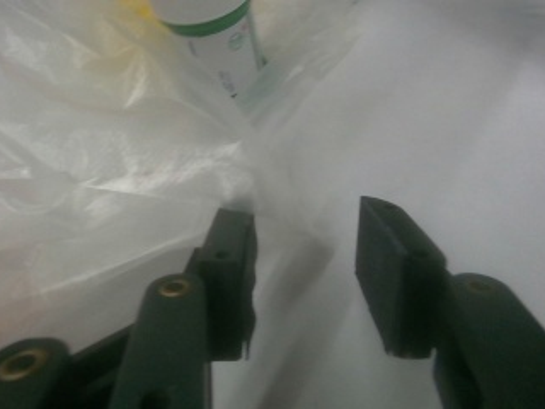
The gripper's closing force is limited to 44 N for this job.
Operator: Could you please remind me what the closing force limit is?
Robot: 44 N
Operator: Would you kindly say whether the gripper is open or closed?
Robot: It is open.
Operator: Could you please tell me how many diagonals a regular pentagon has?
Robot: A regular pentagon has five diagonals.
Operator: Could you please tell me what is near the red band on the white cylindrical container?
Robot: The band on the white container is actually green, and clear plastic lies around it.
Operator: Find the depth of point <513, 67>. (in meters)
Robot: 0.16 m.
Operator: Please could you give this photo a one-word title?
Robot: Gripper
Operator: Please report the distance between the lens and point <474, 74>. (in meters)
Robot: 0.16 m.
